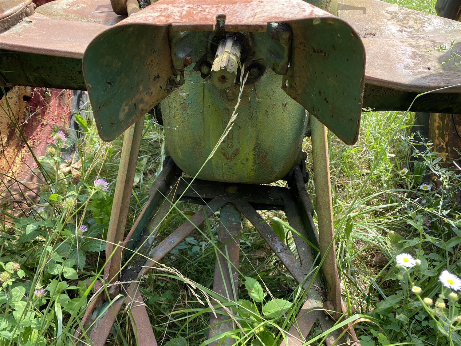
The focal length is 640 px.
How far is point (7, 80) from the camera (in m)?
1.038
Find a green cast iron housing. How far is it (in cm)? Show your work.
Position in the image: (248, 135)
Edge pixels: (163, 121), (303, 137)
Size in pixels = √((303 - 163)² + (137 - 121)²) = 141 px
True size ≈ 22.0 cm
Distance = focal length × true size / size in pixels = 640 × 22.0 / 141 = 99.9 cm
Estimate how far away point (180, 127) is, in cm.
102.5
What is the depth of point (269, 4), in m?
0.794
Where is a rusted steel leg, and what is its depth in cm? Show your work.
Position in the image: (325, 211)
Edge pixels: (313, 117), (335, 310)
Size in pixels = √((335 - 313)² + (310 - 117)²) = 194 px
True size ≈ 30.9 cm
Distance = focal length × true size / size in pixels = 640 × 30.9 / 194 = 101.9 cm
